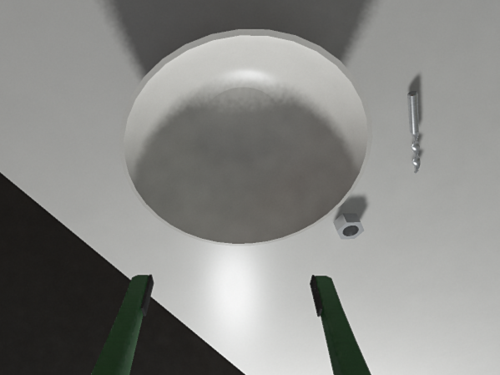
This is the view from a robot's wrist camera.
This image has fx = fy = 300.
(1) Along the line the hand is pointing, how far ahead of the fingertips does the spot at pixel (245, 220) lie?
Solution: 0.121 meters.
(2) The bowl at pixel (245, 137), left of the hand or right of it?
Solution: Right.
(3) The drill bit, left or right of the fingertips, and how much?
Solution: Right: 0.151 meters.
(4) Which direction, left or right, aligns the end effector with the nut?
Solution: Right.
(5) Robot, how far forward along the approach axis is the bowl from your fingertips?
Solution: 0.153 meters.
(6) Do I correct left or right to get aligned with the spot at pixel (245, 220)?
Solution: Right.
